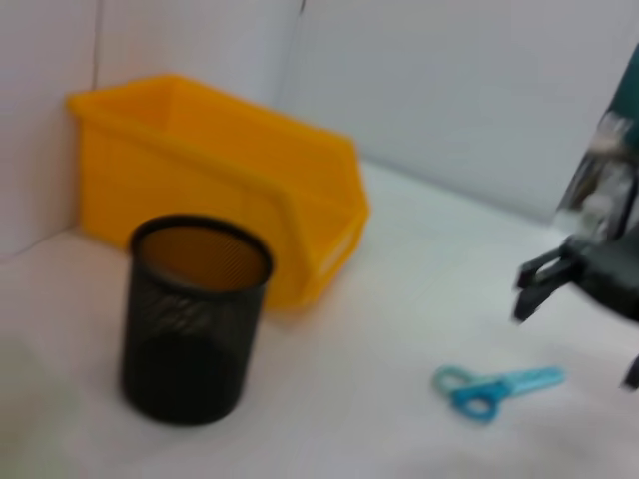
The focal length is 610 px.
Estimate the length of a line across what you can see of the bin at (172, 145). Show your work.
Actual size ≈ 24.3 cm
Opposite edges: (80, 138), (358, 241)
Size in pixels = √((358 - 80)² + (241 - 138)²) = 296 px
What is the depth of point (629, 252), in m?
0.40
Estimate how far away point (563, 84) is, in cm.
74.1
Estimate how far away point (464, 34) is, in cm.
75.5
